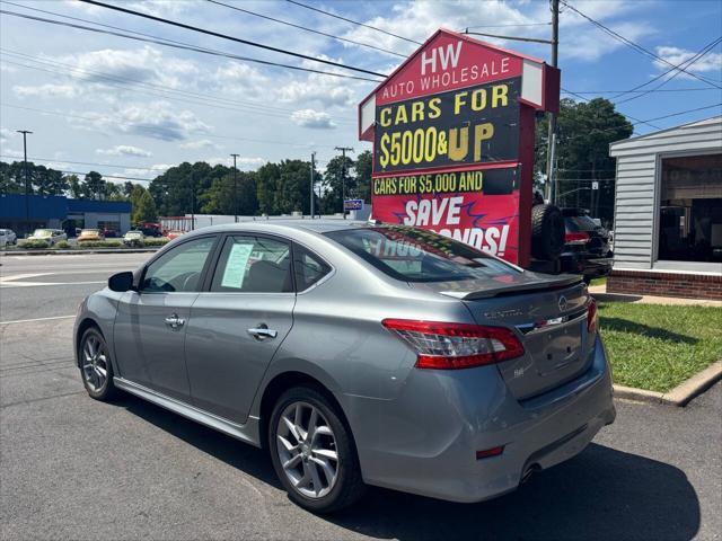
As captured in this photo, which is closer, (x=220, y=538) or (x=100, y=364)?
(x=220, y=538)

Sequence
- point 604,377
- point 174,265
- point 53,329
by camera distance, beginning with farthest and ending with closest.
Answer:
point 53,329 → point 174,265 → point 604,377

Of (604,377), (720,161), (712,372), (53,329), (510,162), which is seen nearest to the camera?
(604,377)

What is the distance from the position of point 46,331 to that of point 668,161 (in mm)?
11448

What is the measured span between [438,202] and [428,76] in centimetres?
175

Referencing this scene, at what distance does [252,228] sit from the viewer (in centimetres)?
396

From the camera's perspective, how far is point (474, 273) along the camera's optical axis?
11.8ft

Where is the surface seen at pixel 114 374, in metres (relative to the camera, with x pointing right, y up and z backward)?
(-2.07, -0.88, -4.97)

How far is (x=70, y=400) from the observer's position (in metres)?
5.39

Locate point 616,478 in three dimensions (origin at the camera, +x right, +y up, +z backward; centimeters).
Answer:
(160, -131, -372)

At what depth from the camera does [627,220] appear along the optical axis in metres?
11.9

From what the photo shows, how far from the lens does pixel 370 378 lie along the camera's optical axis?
9.46ft

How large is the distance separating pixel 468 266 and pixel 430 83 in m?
5.01

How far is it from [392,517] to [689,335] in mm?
5805

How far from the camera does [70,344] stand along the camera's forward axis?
798cm

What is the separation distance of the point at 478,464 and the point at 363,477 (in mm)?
636

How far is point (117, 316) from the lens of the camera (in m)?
4.80

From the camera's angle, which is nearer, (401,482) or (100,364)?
(401,482)

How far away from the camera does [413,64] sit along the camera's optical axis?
8.30 metres

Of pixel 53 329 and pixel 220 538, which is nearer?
pixel 220 538

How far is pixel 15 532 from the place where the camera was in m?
3.12

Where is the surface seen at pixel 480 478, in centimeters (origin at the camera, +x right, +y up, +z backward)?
(54, -94, -268)

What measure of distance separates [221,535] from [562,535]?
176cm
